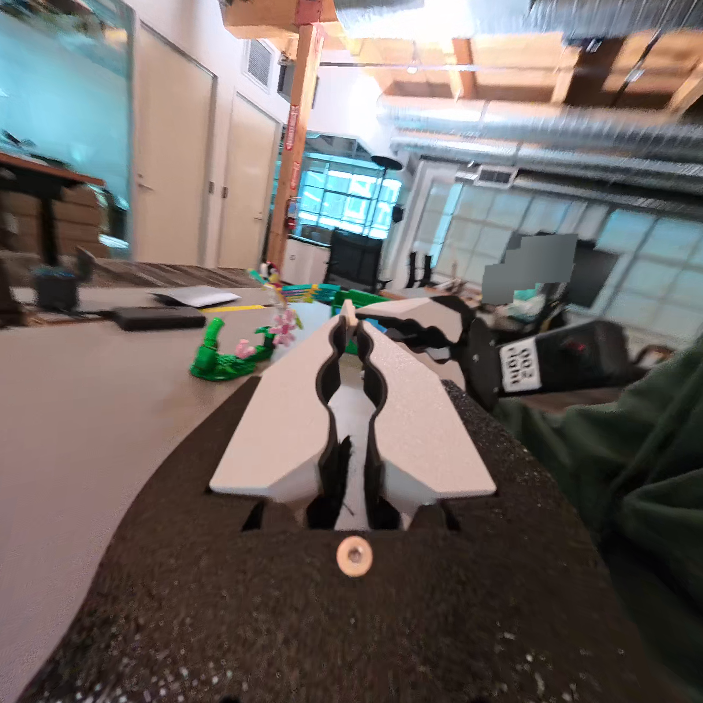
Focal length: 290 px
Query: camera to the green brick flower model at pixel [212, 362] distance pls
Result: 38.5 cm
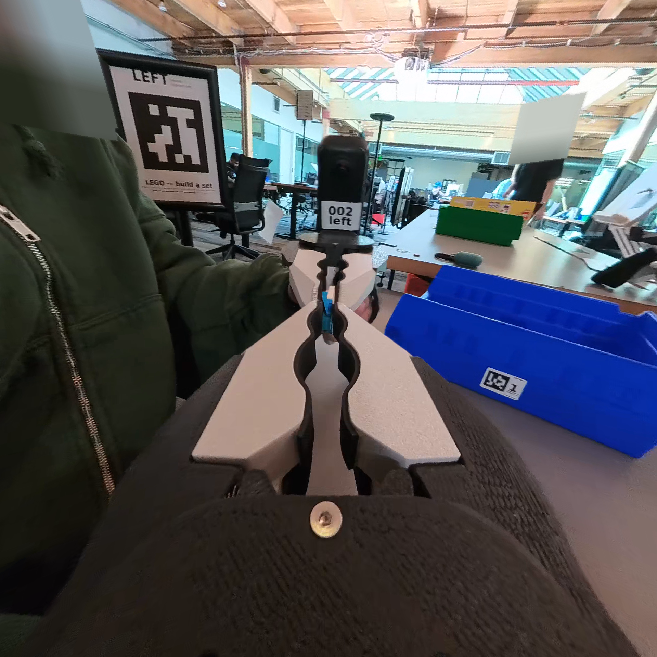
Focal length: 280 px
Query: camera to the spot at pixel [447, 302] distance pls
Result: 50.5 cm
